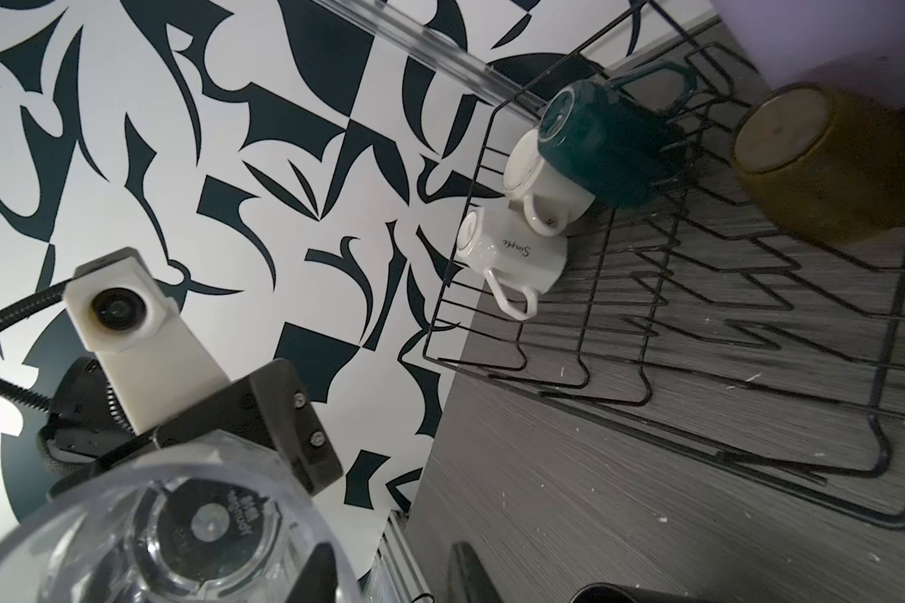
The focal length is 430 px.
Relative to where the gripper currently aims, the white mug at 533,182 lies 13.7 cm to the right and 0.4 cm up.
Along where the gripper points, the separation between its tips and the lilac tumbler is 20.0 cm.
To be level with the teal mug at 610,142, the gripper must still advance 32.6 cm.
The white mug at 533,182 lies ahead of the gripper tips, along the gripper axis, by 41.1 cm.
Measured at the fingertips, my distance to the dish rack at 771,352 is 32.7 cm.
